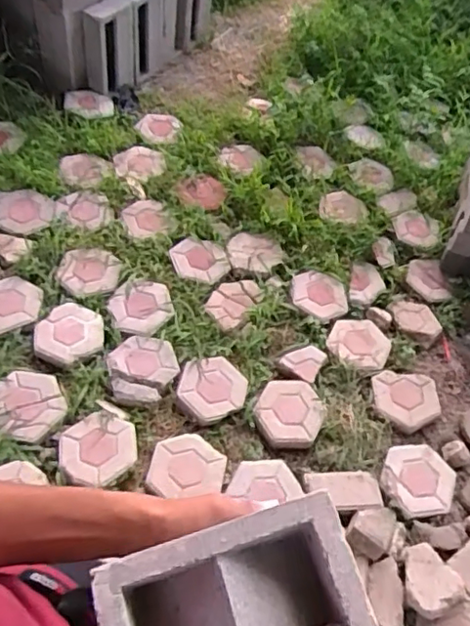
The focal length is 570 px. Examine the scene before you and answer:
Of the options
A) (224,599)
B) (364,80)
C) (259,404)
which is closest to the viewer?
(224,599)

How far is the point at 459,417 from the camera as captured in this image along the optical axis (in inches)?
69.20

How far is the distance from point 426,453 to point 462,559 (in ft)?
0.931

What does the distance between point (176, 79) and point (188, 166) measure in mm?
808

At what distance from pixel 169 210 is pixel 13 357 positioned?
736 mm

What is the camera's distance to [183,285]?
1.905 m

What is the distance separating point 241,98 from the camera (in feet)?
8.583

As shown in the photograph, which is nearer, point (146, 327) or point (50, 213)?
point (146, 327)

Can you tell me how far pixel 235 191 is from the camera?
217.5 cm

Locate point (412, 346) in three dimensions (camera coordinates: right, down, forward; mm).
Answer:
(600, 111, 1905)

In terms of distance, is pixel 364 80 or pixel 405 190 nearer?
pixel 405 190

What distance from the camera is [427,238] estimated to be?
86.22 inches

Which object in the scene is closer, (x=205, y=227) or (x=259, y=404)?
(x=259, y=404)

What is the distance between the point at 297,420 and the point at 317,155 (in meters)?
1.144

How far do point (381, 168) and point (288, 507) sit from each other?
84.28 inches

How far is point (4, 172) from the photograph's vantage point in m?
1.987

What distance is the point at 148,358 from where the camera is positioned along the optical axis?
1745mm

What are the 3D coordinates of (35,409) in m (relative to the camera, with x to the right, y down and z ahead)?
(-0.549, 0.265, 1.623)

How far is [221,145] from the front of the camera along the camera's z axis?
7.551 feet

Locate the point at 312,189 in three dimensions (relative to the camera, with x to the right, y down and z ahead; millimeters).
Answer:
(304, -486, 2215)

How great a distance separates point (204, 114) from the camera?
245.4 centimetres

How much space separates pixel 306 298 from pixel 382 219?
1.764ft

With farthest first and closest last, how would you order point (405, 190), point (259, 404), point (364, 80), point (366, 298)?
point (364, 80) → point (405, 190) → point (366, 298) → point (259, 404)
